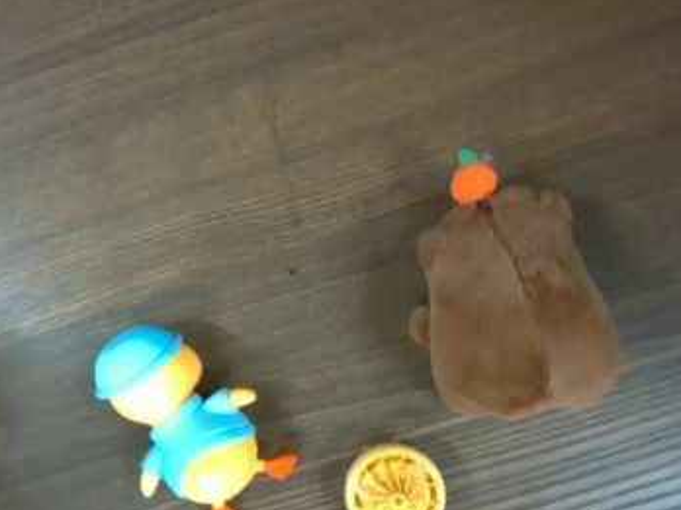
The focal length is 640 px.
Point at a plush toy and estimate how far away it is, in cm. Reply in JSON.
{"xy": [515, 329], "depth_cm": 26.8}
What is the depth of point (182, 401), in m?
0.34
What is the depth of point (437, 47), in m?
0.36
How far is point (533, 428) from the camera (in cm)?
34.6
